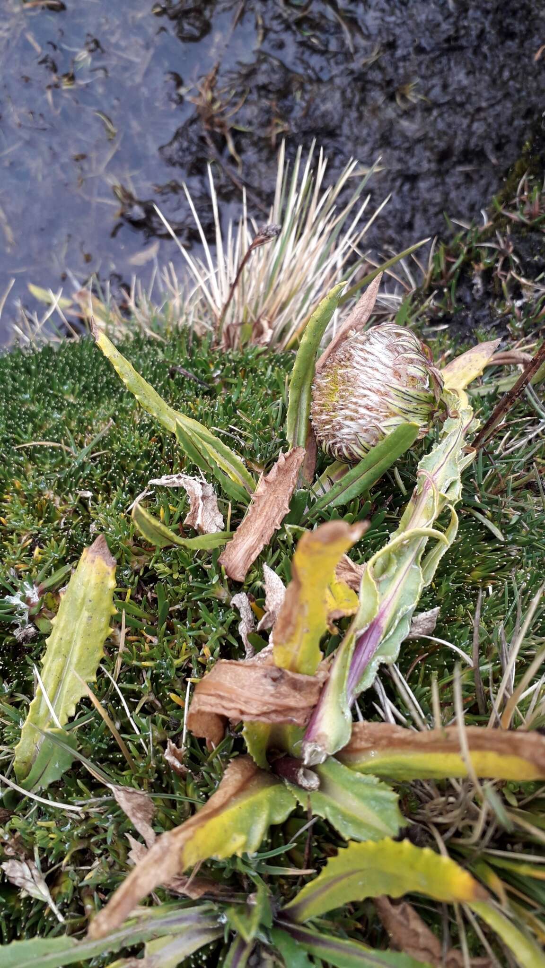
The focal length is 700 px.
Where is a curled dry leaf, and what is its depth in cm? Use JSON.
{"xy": [204, 837], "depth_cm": 14.1}
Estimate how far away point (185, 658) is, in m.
0.19
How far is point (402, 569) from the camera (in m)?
0.18
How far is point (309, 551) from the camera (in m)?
0.13
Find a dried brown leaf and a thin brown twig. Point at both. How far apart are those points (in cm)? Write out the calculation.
Dried brown leaf: pixel (172, 849), depth ≈ 13.5 cm
Thin brown twig: pixel (252, 246), depth ≈ 24.1 cm
Offset in the image plane ≈ 15.3 cm
Depth offset = 24.1 − 13.5 = 10.6 cm
Distance = √(offset in the image plane² + depth offset²) = √(15.3² + 10.6²) = 18.6 cm
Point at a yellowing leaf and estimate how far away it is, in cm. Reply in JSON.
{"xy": [71, 652], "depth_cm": 18.8}
